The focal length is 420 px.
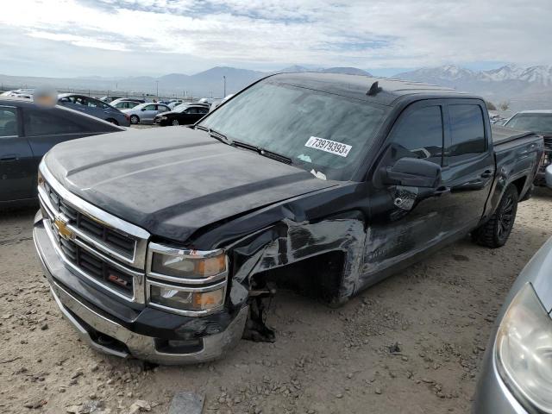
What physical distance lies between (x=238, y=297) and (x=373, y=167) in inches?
50.7

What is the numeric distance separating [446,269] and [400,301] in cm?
110

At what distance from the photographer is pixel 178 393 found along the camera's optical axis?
2.27 meters

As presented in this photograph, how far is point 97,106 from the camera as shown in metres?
17.9

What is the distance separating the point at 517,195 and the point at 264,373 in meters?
4.39

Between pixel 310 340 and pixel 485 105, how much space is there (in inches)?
125

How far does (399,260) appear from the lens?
333cm

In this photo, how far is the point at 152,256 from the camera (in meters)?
1.98

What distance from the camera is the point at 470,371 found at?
284cm

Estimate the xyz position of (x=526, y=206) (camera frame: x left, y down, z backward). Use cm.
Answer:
(-470, -1, -792)

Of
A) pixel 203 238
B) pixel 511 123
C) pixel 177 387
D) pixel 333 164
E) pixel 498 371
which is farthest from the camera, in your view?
pixel 511 123

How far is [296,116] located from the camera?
10.9 ft

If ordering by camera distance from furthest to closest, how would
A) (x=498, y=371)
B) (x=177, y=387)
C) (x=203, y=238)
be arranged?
(x=177, y=387)
(x=203, y=238)
(x=498, y=371)

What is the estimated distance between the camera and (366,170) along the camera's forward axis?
9.17 feet

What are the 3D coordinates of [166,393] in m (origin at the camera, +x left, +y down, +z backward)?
(0.59, 1.00, -2.26)

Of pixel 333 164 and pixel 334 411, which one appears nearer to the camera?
pixel 334 411

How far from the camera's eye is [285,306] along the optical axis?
3236 mm

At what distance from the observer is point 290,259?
2.36 meters

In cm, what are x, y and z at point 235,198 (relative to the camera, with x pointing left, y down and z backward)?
(22, -4, -223)

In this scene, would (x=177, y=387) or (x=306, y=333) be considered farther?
(x=306, y=333)

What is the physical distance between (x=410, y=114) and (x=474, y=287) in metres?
1.98

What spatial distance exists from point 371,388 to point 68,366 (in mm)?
1792
